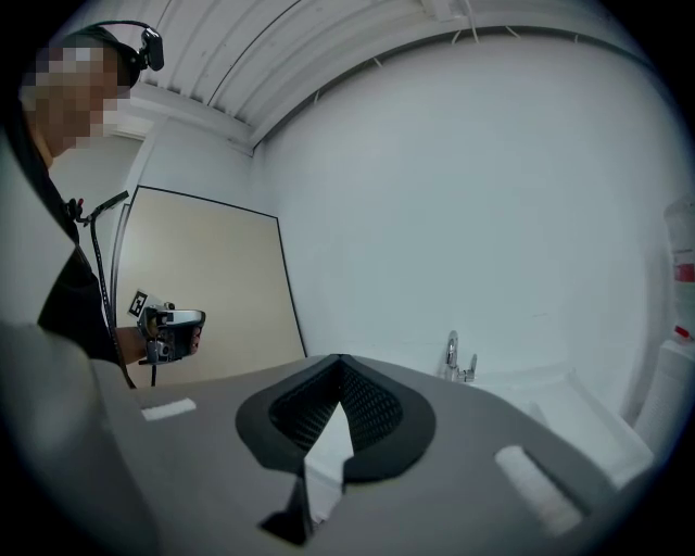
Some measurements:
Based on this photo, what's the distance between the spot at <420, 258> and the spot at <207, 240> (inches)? The distance is about 40.2 inches.
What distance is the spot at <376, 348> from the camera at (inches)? About 28.5 inches from the camera.
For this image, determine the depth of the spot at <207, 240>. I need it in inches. The camera is 27.7 inches from the spot at <207, 240>.
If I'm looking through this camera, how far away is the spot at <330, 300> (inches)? The camera is 34.3 inches from the spot at <330, 300>.
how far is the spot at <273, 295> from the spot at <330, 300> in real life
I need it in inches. It comes to 13.8 inches.
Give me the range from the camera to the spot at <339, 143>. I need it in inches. I'd estimate 34.2 inches.
